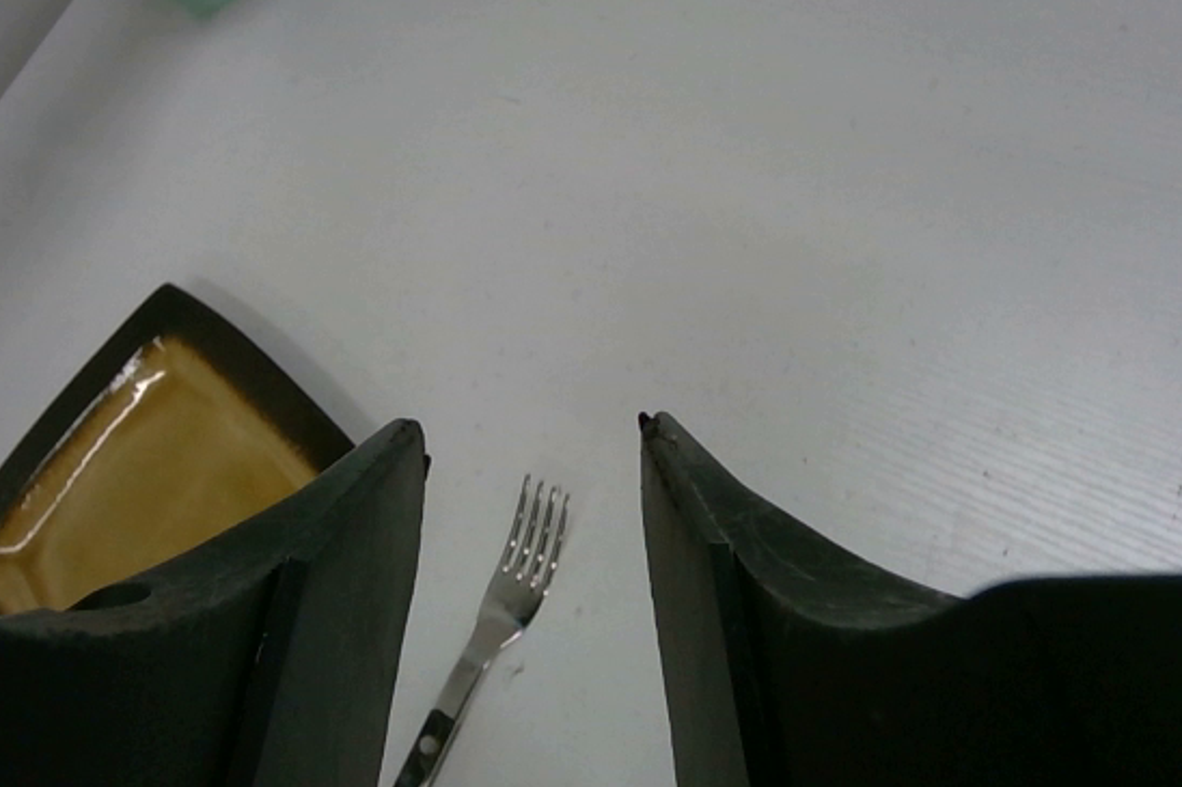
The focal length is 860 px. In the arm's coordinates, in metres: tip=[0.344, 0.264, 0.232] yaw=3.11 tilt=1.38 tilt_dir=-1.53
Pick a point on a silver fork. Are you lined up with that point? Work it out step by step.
Silver fork: at (525, 570)
Where the gripper would land, going straight down: (720, 619)
Offset right in the picture ≈ -0.078 m
Offset up in the picture ≈ 0.024 m
Picture right, in the arm's axes = (cos(yaw), sin(yaw)) = (cos(3.11), sin(3.11)) = (-1.000, 0.032)
Picture up, in the arm's axes = (-sin(yaw), cos(yaw)) = (-0.032, -1.000)
Move = offset right × picture right + offset up × picture up = -0.078 × (-1.000, 0.032) + 0.024 × (-0.032, -1.000) = (0.077, -0.026) m
Target = tip + move = (0.344, 0.264) + (0.077, -0.026) = (0.421, 0.238) m
Length of the move = √(0.077² + (-0.026)²) = 0.081 m
Lined up (within 0.02 m)? 0.081 ≥ 0.02, so no
